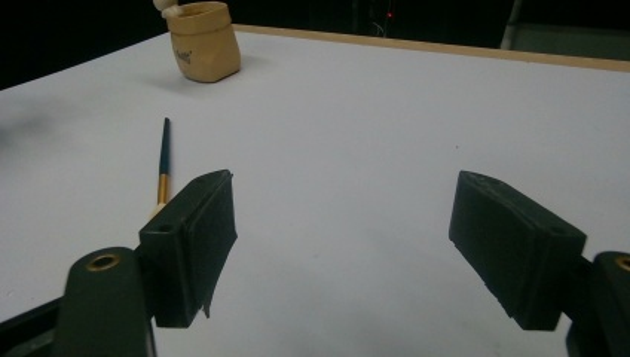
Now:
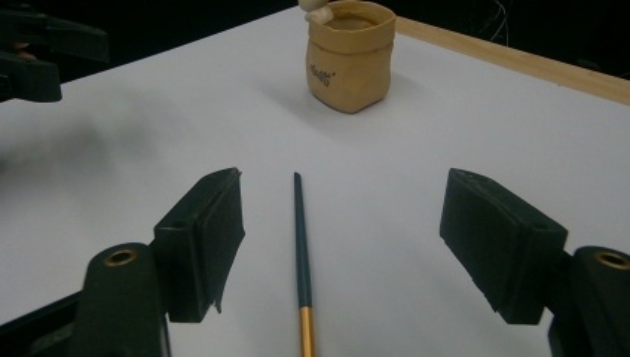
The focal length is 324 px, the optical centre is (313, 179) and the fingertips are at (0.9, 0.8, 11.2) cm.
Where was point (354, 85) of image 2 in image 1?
[207, 58]
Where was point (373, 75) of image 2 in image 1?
[220, 49]
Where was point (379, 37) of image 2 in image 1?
[216, 20]
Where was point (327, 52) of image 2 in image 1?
[182, 37]
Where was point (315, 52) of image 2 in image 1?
[176, 40]
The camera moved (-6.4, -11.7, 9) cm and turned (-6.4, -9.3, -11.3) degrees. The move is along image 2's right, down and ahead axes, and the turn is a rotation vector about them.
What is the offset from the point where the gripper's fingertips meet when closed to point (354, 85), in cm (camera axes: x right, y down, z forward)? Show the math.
Same point in image 1: (207, 58)
Lens distortion: small
Corrected for the turn = (207, 58) rotated by (6.4, 9.3, 11.3) degrees = (288, 6)
Disparity in y = 6 - 85 = -79 px
Pixels from centre = 6 - 179 = -173 px
Depth = (focal length * move down - pixels from centre * move ahead) / disparity = (324 * (-11.7) - (-173) * 9) / (-79) = (-3790.8 - (-1557)) / (-79) = -2233.8 / (-79) = 28.3 cm
Right of the camera = (x - centre x) * depth / focal length = (354 - 313) * 28.3 / 324 = 3.6 cm
Down from the camera = (y - centre y) * depth / focal length = (85 - 179) * 28.3 / 324 = -8.2 cm
Offset = (right, down, depth) - fingertips = (3.6, -8.2, 28.3) - (0.9, 0.8, 11.2) = (2.7, -9.0, 17.1) cm
Is that point where the fingertips would close? no
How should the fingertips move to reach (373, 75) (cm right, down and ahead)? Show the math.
Same point in image 1: (220, 49)
Lens distortion: small
Corrected for the turn = (220, 49) rotated by (6.4, 9.3, 11.3) degrees = (302, -2)
Disparity in y = -2 - 75 = -77 px
Pixels from centre = -2 - 179 = -181 px
Depth = (focal length * move down - pixels from centre * move ahead) / disparity = (324 * (-11.7) - (-181) * 9) / (-77) = (-3790.8 - (-1629)) / (-77) = -2161.8 / (-77) = 28.1 cm
Right of the camera = (x - centre x) * depth / focal length = (373 - 313) * 28.1 / 324 = 5.2 cm
Down from the camera = (y - centre y) * depth / focal length = (75 - 179) * 28.1 / 324 = -9.0 cm
Offset = (right, down, depth) - fingertips = (5.2, -9.0, 28.1) - (0.9, 0.8, 11.2) = (4.3, -9.8, 16.9) cm
Is that point where the fingertips would close? no
